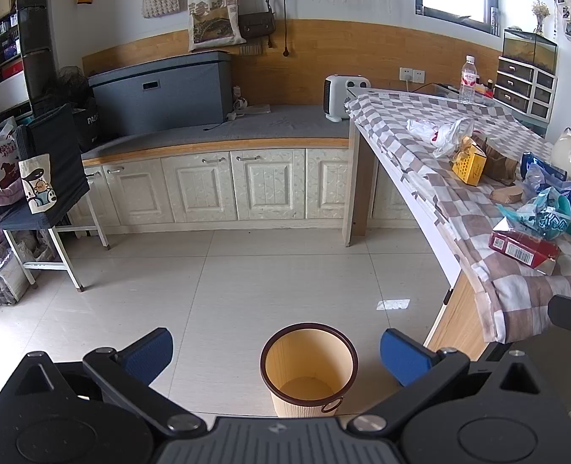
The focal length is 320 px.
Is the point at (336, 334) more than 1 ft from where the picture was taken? yes
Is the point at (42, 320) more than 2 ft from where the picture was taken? yes
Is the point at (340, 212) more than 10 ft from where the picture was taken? no
